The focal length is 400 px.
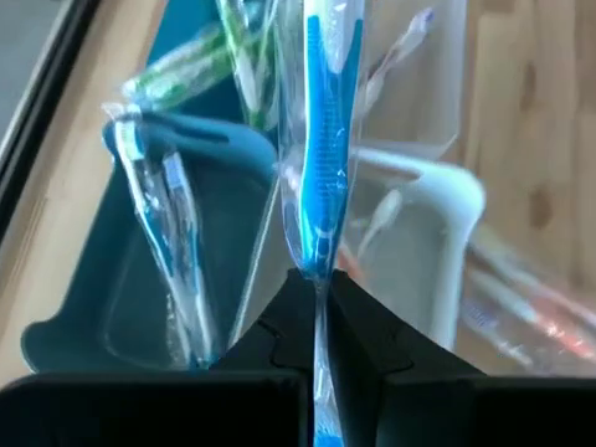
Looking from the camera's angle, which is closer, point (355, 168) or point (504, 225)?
point (355, 168)

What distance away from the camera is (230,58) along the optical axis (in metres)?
0.34

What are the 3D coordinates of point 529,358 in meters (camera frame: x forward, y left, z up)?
(0.308, -0.175, -0.102)

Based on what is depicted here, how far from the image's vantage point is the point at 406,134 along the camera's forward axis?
1.210 feet

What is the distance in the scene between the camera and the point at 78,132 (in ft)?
1.29

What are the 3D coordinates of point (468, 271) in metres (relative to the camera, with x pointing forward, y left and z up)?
(0.328, -0.137, -0.038)

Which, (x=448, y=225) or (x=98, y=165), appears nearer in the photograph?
(x=448, y=225)

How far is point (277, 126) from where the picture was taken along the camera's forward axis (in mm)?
345

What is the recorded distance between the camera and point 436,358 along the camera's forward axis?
6.3 cm

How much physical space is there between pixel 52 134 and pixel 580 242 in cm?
49.3

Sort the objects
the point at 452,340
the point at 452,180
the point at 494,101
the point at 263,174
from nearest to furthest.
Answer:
the point at 452,180 < the point at 452,340 < the point at 263,174 < the point at 494,101

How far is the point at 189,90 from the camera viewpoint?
321 mm

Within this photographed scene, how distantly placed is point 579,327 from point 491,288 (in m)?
0.07

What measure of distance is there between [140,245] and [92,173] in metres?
0.10

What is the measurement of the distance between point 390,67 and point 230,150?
0.522 feet

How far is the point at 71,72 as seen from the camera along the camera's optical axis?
41.5 cm

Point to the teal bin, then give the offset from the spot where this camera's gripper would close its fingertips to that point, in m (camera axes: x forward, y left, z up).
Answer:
(216,248), offset (0.228, 0.074, -0.002)

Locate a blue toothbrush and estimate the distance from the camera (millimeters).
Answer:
(323, 162), 94 millimeters

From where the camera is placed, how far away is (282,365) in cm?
6.0
